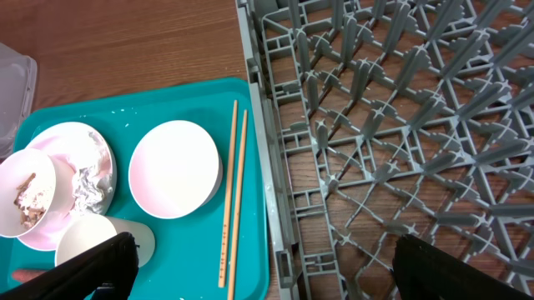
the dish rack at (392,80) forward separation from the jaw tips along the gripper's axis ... 0.260 m.
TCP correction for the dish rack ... Right 0.153 m and up 0.011 m.
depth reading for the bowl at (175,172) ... 0.366 m.
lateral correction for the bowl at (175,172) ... Left 0.122 m.
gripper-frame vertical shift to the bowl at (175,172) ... Down 0.109 m.
